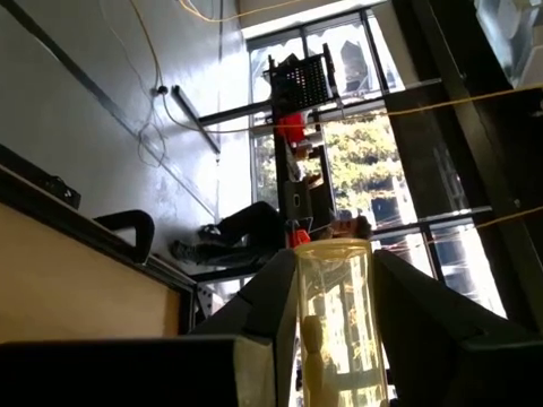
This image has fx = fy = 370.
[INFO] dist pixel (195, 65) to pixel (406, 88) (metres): 1.63
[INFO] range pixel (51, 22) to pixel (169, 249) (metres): 0.97
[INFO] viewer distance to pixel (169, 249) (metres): 1.71
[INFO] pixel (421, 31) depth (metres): 2.95
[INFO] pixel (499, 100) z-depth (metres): 2.47
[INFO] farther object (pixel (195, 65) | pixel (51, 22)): pixel (195, 65)
